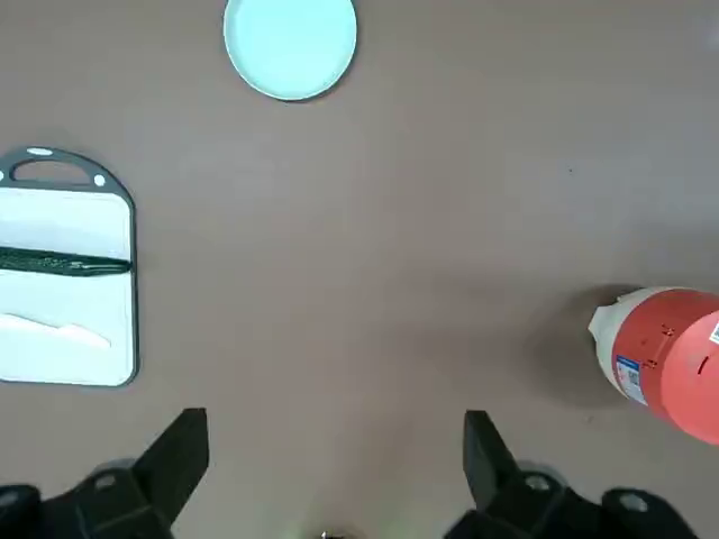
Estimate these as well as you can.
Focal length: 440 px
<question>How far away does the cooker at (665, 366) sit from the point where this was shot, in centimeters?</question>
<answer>I'd estimate 50cm.</answer>
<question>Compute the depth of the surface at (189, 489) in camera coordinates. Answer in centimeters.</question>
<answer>Roughly 13cm from the viewpoint.</answer>
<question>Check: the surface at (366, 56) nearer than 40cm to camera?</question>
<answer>no</answer>
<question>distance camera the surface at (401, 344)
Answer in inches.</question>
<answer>Somewhere near 27in.</answer>
